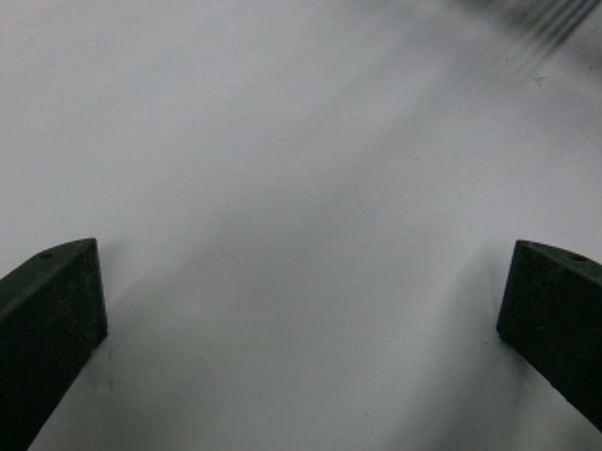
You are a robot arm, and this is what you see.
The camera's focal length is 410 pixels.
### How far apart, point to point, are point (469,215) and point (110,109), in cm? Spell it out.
twelve centimetres

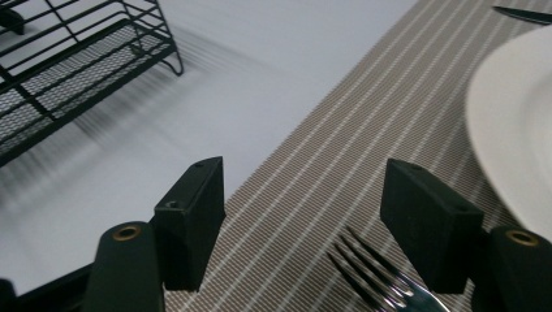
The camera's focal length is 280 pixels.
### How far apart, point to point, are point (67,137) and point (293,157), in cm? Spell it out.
eighteen centimetres

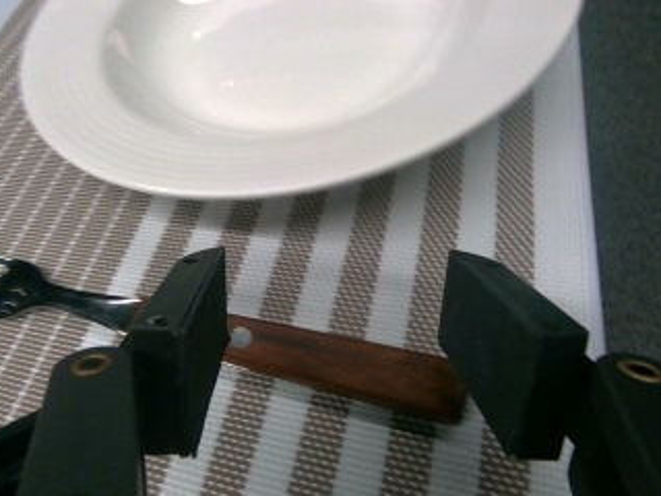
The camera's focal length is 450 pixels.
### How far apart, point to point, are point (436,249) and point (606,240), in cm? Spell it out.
one hundred centimetres

